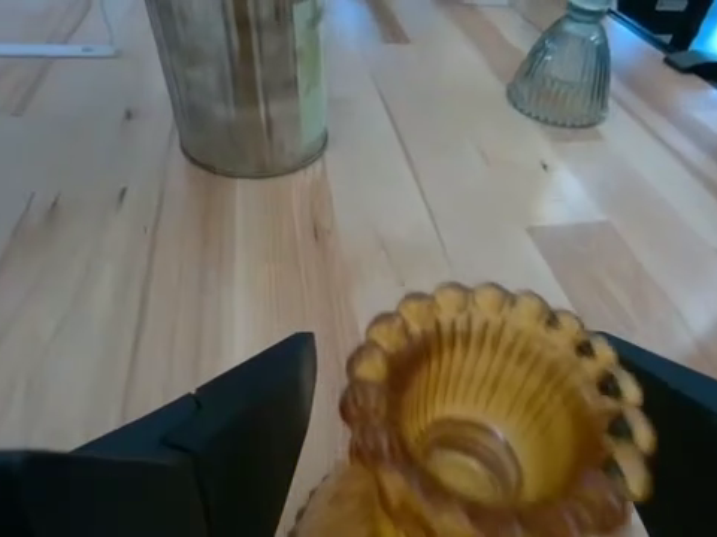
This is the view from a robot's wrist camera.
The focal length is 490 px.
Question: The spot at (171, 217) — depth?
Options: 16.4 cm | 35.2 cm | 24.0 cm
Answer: 24.0 cm

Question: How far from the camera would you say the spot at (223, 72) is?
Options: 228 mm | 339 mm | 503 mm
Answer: 228 mm

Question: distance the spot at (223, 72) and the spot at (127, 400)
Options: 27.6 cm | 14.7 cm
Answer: 14.7 cm

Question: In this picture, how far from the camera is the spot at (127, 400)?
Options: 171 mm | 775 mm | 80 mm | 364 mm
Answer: 171 mm

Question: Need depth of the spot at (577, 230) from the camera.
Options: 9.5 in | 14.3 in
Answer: 9.5 in

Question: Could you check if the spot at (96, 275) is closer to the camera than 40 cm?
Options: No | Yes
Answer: Yes

